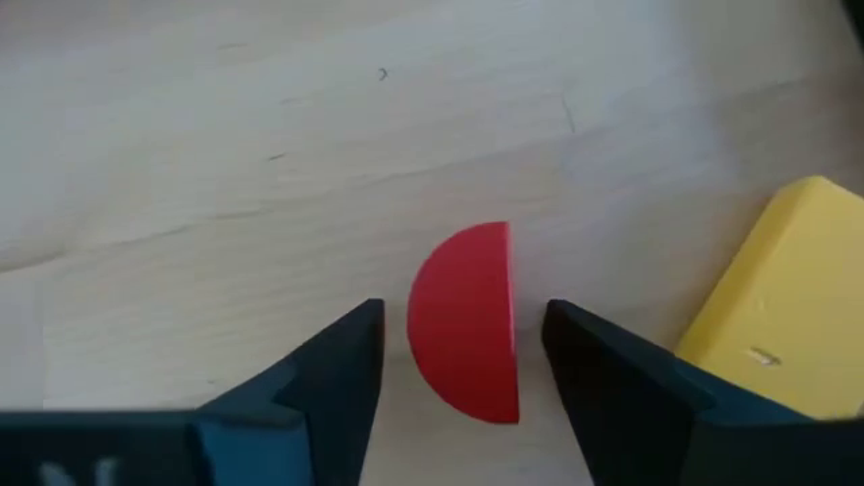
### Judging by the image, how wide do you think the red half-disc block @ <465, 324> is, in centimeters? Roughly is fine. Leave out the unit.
2

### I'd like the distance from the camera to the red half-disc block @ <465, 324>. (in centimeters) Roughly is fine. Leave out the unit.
9

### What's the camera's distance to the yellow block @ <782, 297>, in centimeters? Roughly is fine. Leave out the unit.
9

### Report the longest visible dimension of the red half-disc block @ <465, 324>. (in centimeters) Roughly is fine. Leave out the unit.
4

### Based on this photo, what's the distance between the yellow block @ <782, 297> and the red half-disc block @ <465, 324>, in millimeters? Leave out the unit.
65

